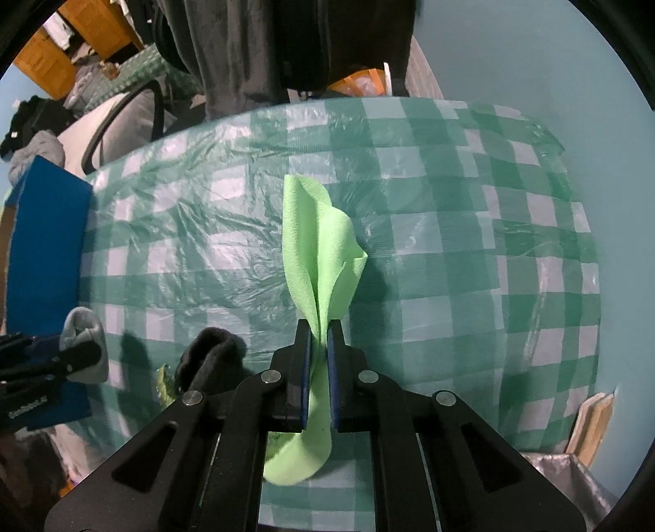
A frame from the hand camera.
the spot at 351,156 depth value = 7 inches
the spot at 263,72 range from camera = 14 inches
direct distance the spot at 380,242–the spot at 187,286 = 6 inches
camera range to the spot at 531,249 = 6 inches
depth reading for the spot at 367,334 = 6 inches
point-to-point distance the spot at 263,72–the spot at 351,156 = 13 inches
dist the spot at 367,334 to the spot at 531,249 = 6 inches
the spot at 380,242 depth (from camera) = 7 inches
